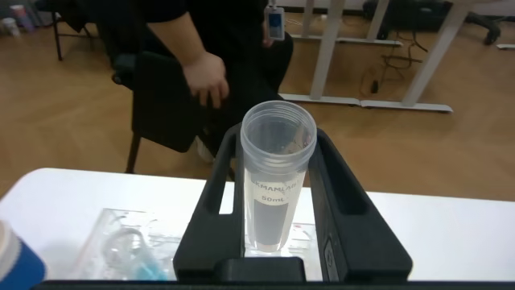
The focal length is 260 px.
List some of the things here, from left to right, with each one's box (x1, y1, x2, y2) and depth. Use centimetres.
- clear plastic package: [69, 209, 322, 280], 26.3 cm
- white metal table leg: [280, 93, 360, 106], 167.7 cm
- white metal table leg: [301, 0, 314, 38], 217.2 cm
- white metal table leg: [310, 0, 345, 100], 149.0 cm
- white metal table leg: [361, 2, 472, 112], 126.1 cm
- white metal table leg: [367, 0, 389, 40], 226.8 cm
- black chair: [465, 12, 501, 45], 227.0 cm

